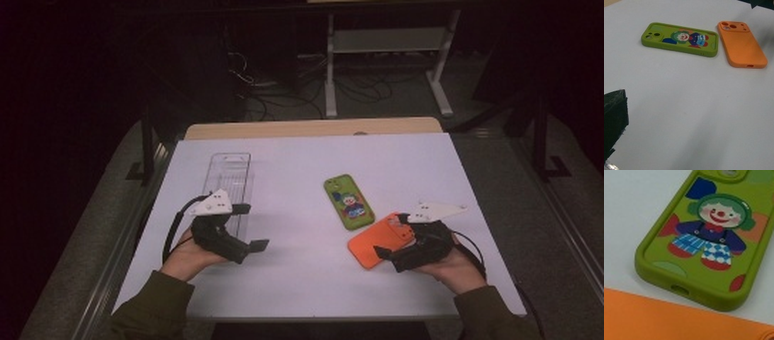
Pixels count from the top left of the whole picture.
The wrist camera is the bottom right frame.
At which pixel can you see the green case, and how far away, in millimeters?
(714, 230), 224 millimeters

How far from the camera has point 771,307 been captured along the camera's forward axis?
0.20m

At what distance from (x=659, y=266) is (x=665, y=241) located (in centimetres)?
2.3

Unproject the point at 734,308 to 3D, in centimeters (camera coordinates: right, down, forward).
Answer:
(2.6, 3.3, 19.1)

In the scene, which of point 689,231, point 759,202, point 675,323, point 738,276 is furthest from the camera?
point 759,202

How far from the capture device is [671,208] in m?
0.23

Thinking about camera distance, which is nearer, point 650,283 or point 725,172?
point 650,283

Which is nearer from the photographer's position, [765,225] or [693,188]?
[765,225]

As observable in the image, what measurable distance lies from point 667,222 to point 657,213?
2.4 cm

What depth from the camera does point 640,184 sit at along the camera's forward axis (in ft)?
0.88

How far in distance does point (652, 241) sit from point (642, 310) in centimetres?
5.5

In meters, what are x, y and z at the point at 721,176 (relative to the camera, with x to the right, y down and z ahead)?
(0.024, -0.063, 0.264)

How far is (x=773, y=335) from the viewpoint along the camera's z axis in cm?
17.2

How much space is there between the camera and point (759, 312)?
194 mm

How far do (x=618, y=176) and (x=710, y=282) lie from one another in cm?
14.3

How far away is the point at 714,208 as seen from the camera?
24.0cm

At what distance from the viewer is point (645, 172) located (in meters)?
0.28

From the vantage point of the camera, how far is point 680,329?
0.17 m
